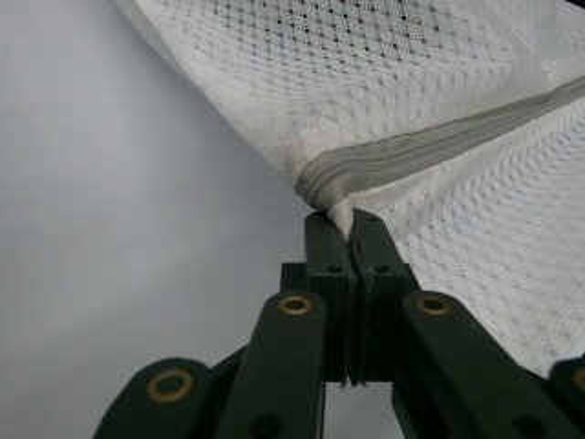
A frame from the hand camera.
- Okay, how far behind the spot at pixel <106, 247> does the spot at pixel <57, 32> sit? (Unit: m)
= 0.065
